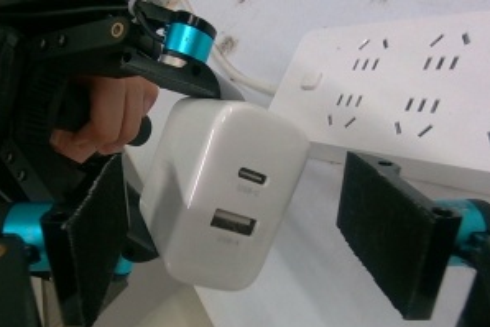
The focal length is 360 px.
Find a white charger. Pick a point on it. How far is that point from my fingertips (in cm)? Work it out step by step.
Where the fingertips would meet: at (233, 217), depth: about 11.2 cm
White charger: at (231, 155), depth: about 12.3 cm
Forward = object depth - fingertip depth = 12.3 - 11.2 = 1.1 cm
Right of the fingertips: about 0.0 cm
Down from the fingertips: about -2.1 cm
Distance = sqrt(forward^2 + right^2 + down^2) = sqrt(1.1^2 + 0.0^2 + (-2.1)^2) = 2.4 cm
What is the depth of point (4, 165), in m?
0.152
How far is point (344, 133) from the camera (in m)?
0.212
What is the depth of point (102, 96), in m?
0.184
